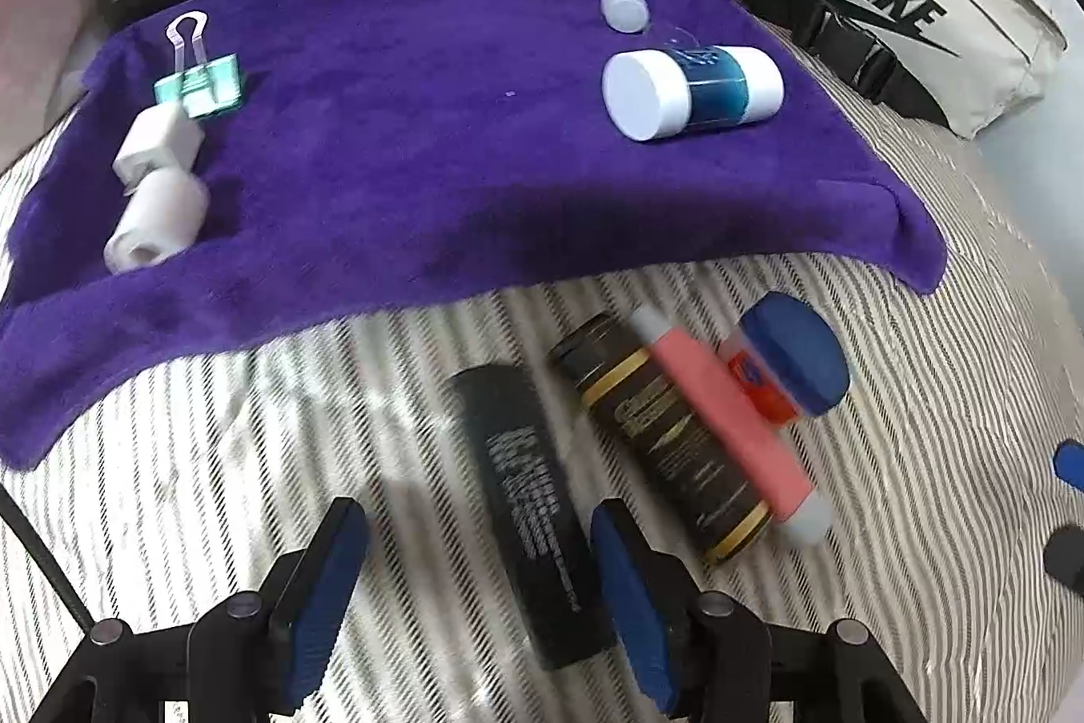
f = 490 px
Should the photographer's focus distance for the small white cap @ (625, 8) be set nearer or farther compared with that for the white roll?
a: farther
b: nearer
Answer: a
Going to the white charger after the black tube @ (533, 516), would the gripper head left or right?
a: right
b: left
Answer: b
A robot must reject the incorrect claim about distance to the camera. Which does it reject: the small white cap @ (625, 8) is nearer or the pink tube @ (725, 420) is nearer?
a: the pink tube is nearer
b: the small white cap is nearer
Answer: b
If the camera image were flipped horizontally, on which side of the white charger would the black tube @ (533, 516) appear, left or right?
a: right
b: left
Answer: b
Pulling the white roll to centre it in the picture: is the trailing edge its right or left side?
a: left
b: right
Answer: a
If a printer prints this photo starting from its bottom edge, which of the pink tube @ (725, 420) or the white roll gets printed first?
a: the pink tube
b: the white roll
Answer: a
